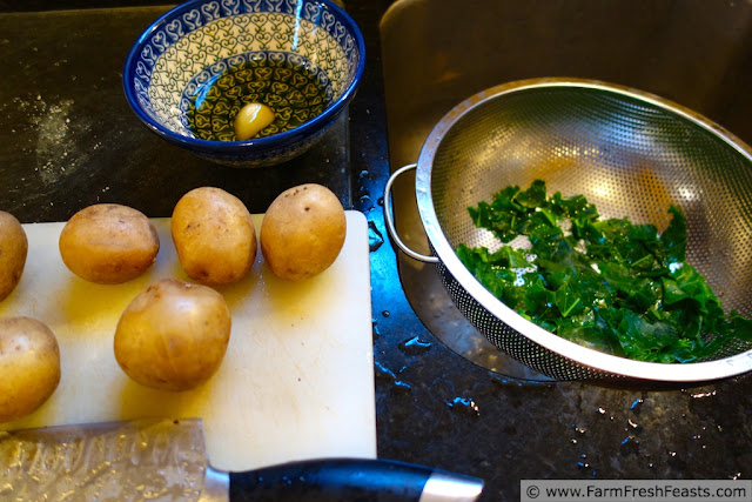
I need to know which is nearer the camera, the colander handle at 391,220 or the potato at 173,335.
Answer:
Closer: the potato
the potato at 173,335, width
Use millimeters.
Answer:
Something like 65 mm.
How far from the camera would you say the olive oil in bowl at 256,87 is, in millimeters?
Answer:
It's 514 mm away.
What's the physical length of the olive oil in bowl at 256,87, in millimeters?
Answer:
102 mm end to end.
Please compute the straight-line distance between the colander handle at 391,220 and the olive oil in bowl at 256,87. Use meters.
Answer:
0.141 m or so.
